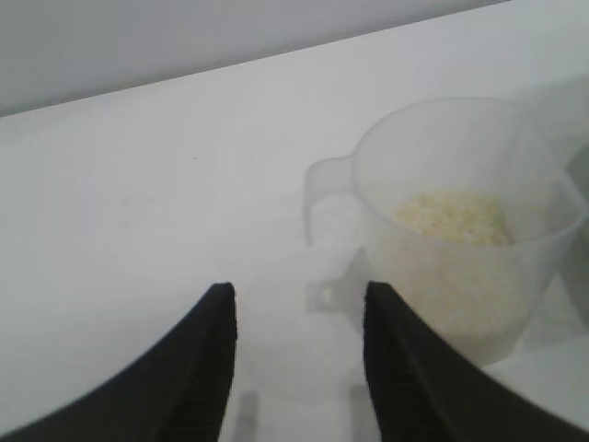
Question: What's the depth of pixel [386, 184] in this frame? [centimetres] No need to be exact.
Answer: approx. 18 centimetres

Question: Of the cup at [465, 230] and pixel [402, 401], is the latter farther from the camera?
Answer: no

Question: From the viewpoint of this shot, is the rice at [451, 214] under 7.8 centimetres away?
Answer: no

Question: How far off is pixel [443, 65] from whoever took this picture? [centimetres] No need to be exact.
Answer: approx. 34 centimetres

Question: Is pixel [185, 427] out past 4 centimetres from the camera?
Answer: yes

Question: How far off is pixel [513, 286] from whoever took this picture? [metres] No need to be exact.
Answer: approx. 0.14 metres

